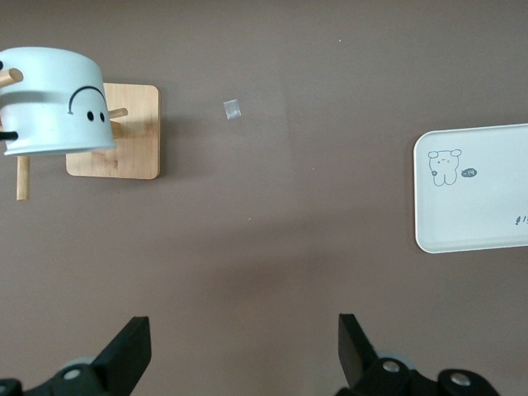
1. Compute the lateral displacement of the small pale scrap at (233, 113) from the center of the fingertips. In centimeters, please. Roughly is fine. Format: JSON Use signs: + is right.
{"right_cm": -5}
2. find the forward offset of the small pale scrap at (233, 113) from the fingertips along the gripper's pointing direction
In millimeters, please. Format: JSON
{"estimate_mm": 407}
